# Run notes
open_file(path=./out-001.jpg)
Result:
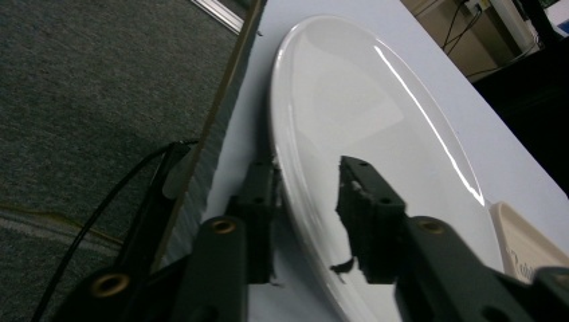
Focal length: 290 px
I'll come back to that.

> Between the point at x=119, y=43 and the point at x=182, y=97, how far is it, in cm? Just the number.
21.6
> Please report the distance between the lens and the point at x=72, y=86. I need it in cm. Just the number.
69.1
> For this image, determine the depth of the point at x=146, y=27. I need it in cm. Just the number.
89.4
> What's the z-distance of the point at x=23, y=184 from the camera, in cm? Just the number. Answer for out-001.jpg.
56.9
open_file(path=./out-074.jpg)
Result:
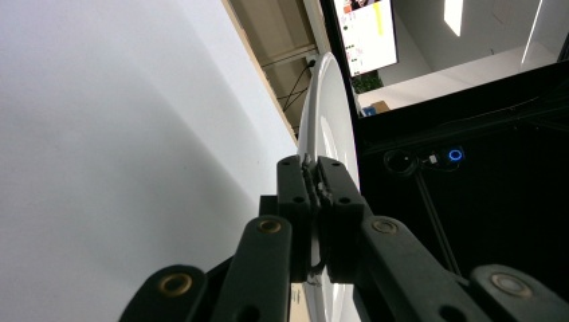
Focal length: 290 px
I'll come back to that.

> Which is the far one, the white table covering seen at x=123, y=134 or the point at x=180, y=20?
point at x=180, y=20
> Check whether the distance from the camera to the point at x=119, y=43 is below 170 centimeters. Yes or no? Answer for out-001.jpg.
yes
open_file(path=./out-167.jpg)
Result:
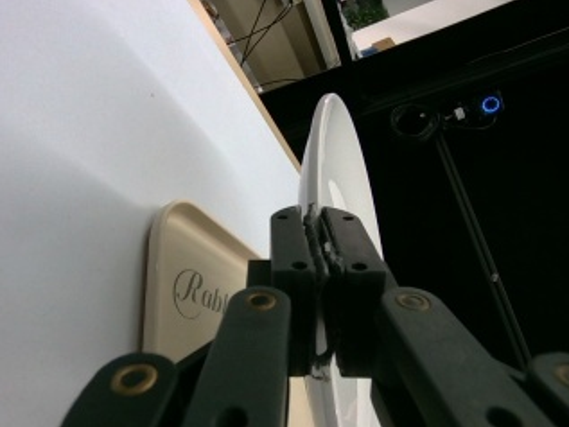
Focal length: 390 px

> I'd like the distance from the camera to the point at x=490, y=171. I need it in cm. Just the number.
113.6
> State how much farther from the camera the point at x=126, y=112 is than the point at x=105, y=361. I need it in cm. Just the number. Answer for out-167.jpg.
6.2
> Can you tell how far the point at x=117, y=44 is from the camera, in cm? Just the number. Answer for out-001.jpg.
80.7
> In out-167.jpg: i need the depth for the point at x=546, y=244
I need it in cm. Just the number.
101.2
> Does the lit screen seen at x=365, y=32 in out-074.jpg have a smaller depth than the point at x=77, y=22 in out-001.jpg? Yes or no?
no
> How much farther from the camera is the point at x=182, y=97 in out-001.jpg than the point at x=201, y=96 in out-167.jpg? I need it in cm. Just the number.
54.4
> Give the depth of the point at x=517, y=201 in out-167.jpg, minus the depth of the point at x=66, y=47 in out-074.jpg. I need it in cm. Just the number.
93.8
